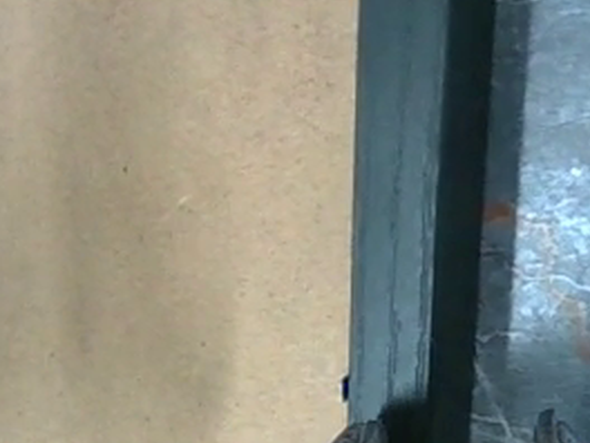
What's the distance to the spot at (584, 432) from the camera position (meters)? 0.144
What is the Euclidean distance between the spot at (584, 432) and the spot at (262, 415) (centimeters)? 5.8
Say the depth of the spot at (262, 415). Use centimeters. 17.2
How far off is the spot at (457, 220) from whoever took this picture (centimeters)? 14.7
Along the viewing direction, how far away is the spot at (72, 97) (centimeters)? 19.6
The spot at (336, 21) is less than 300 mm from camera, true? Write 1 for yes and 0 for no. 1
